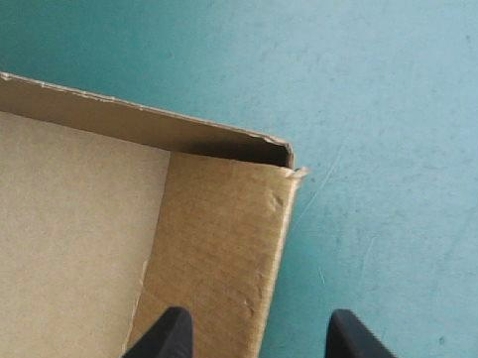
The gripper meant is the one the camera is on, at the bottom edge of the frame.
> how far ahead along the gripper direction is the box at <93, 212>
16.6 centimetres.
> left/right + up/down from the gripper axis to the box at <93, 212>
Left by 9.5 centimetres, down by 2.7 centimetres.
